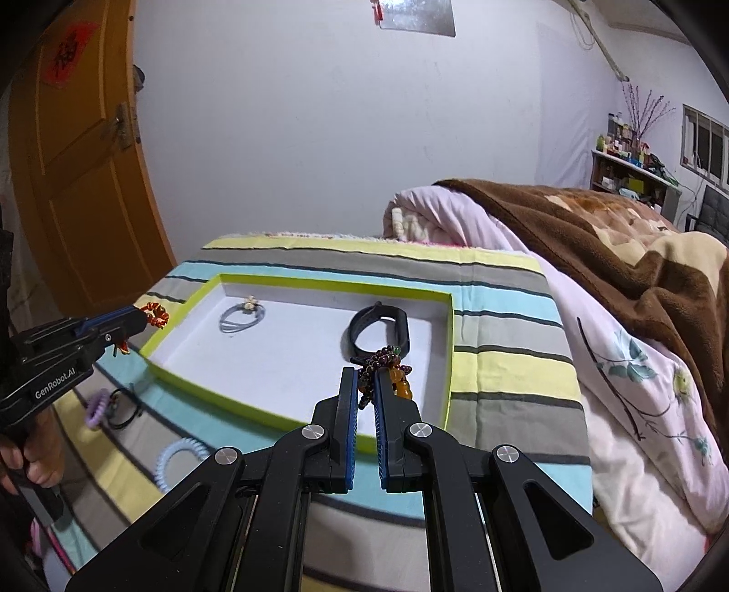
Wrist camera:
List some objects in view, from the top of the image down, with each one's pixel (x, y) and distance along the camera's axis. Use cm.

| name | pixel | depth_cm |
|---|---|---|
| black hair tie | [366, 317] | 26.2 |
| white tray | [274, 372] | 23.3 |
| light blue coil hair tie | [192, 445] | 17.0 |

